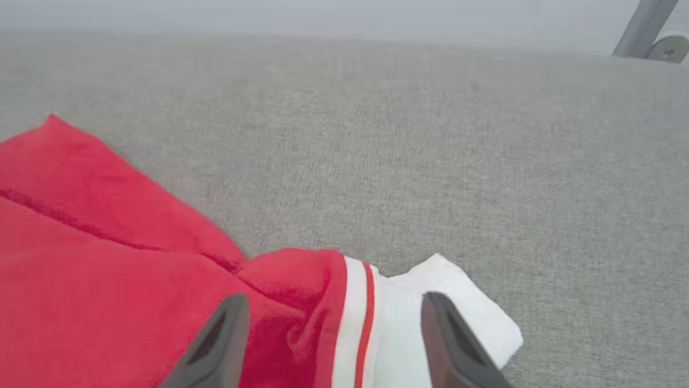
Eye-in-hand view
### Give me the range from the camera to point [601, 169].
27.4 cm

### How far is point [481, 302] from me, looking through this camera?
21.4 cm

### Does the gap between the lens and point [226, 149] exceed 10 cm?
yes

